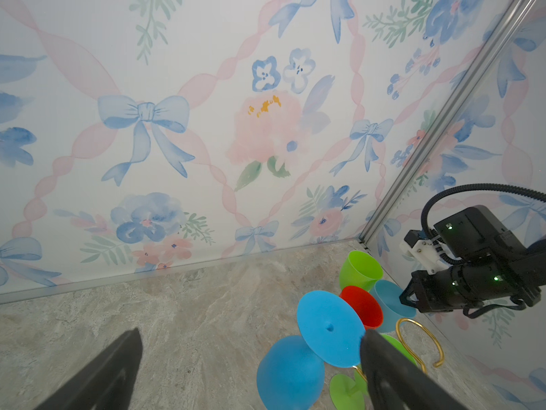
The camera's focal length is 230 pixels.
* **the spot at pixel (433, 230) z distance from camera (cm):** 47.2
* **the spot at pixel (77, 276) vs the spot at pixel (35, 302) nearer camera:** spot at pixel (35, 302)
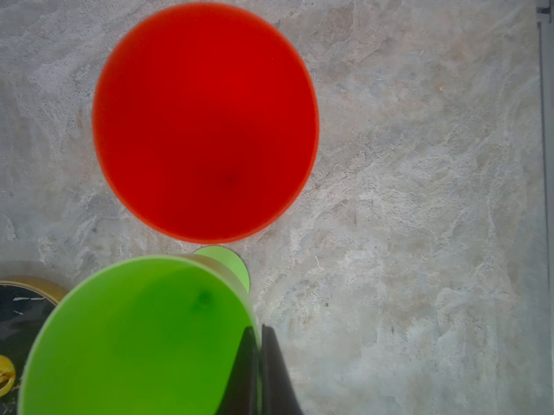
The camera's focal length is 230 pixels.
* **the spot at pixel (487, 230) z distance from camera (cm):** 29.5
